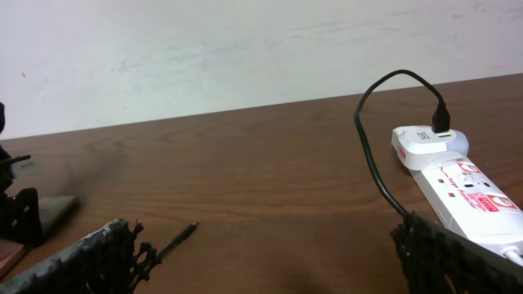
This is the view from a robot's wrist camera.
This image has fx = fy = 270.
How far ahead along the tool axis is the white adapter at x=478, y=212 from the TCP? A rough figure will do. Spell it out.
Answer: Five inches
can u tell if the white adapter at x=478, y=212 is left or right of gripper
Answer: Right
